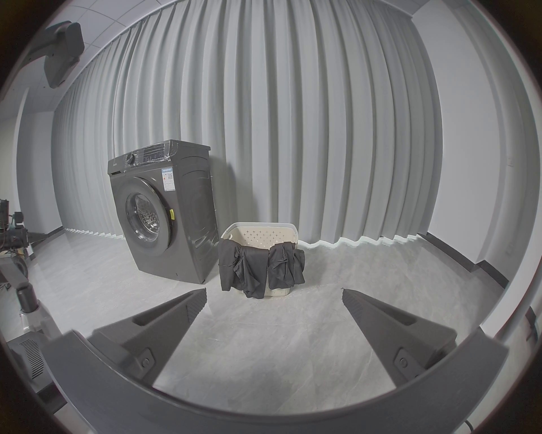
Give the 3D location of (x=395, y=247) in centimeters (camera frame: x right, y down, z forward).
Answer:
(120.2, 30.0, 113.9)

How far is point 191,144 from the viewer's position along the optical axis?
0.703 meters

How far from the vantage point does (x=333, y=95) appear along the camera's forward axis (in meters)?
0.885

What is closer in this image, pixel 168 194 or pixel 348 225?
pixel 168 194

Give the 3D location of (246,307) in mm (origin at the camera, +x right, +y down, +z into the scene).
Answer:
(-128, 478, 696)

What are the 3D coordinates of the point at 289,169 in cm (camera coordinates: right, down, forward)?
(13.9, -35.3, 106.6)

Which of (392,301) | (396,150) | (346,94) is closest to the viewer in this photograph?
(392,301)

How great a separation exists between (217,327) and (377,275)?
40.57 inches

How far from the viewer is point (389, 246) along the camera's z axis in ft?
3.819

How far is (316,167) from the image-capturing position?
1052 mm

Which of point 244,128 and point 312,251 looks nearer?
point 244,128

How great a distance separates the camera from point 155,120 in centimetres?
95.1

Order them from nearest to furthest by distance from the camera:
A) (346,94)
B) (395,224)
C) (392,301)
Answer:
(392,301) < (346,94) < (395,224)

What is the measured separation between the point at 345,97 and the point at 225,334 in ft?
5.427

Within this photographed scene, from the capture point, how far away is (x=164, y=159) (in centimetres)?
55.8

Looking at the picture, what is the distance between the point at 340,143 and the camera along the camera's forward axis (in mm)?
988

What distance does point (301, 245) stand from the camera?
129.2cm

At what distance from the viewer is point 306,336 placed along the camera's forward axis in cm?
52.9

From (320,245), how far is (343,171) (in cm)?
65.9

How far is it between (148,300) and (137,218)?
0.521 meters

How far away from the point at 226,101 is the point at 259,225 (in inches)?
39.40

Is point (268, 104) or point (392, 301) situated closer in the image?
point (392, 301)

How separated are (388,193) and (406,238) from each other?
0.636 metres
